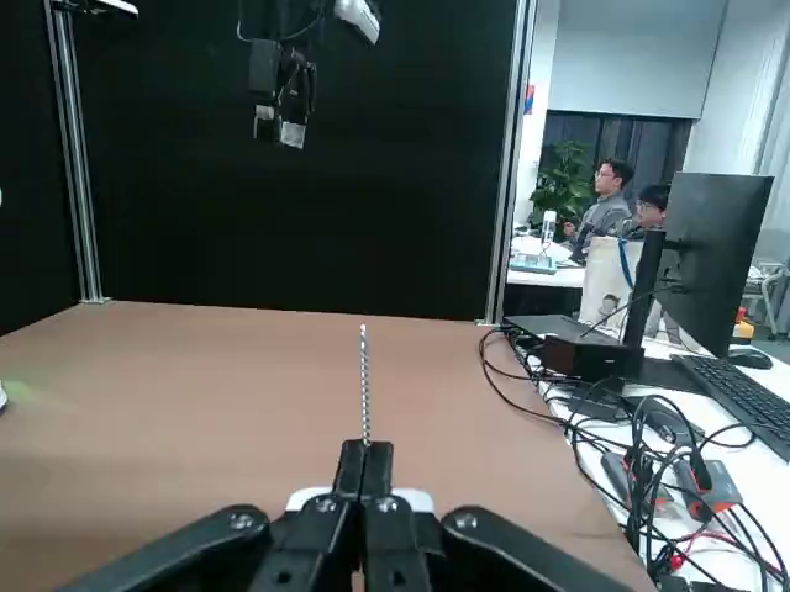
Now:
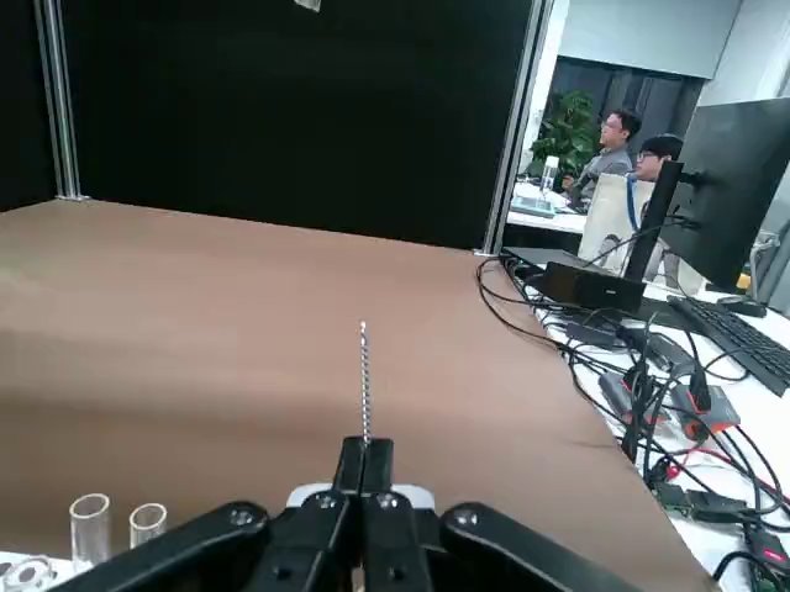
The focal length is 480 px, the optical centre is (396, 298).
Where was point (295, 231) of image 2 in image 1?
[304, 316]
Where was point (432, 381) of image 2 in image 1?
[437, 475]
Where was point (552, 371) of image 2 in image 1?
[555, 452]
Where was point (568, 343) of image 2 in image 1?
[571, 419]
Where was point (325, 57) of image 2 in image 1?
[321, 156]
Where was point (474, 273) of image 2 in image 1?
[477, 347]
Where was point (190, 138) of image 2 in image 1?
[202, 238]
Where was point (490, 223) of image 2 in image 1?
[489, 298]
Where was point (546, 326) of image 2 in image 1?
[548, 401]
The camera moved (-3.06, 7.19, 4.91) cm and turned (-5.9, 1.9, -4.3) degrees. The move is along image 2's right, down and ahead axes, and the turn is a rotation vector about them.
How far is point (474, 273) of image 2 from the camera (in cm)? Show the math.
Same point in image 1: (477, 347)
Lens distortion: small
Corrected for the turn = (477, 347) rotated by (5.9, -1.9, 4.3) degrees = (458, 303)
Parallax in y = 303 − 273 = 30 px
Pixels from centre = 303 − 298 = 5 px
Depth = (focal length × move down − pixels from centre × move ahead) / parallax = (480 × 7.19 − 5 × 4.91) / 30 = (3451.2 − 24.55) / 30 = 3426.65 / 30 = 114.2 cm
